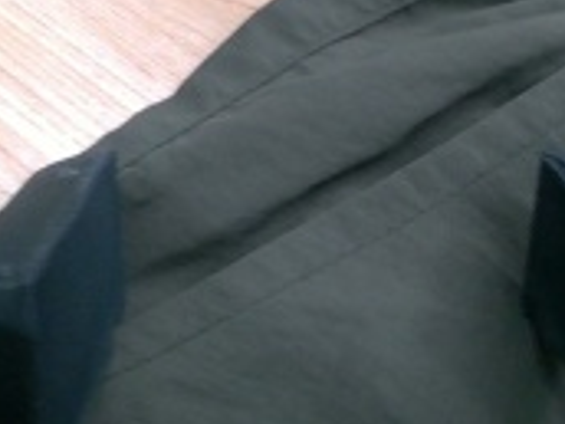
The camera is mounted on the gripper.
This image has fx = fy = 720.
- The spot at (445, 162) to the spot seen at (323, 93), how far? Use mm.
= 20
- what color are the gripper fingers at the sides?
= dark navy or black
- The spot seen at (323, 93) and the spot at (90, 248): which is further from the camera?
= spot seen at (323, 93)
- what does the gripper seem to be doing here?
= handling a piece of clothing or fabric
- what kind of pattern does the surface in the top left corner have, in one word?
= woodgrain
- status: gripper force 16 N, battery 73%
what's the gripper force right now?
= 16 N
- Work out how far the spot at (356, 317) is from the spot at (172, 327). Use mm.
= 23
